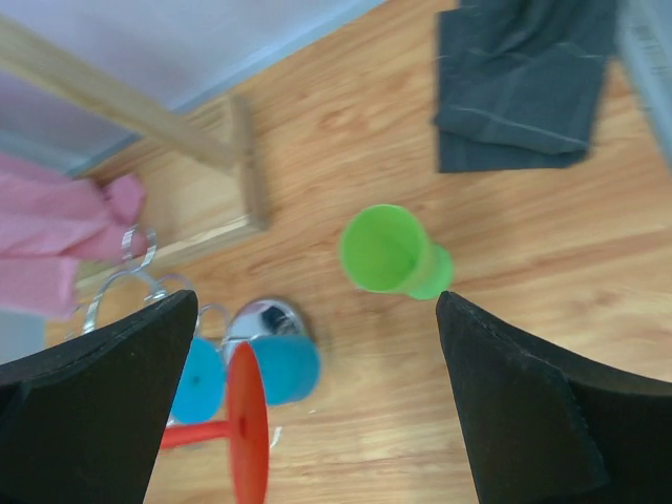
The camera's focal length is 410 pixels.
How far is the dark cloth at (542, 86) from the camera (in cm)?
47.0
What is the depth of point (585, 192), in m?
0.46
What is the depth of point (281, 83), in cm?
68.9
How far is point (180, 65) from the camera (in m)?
0.71
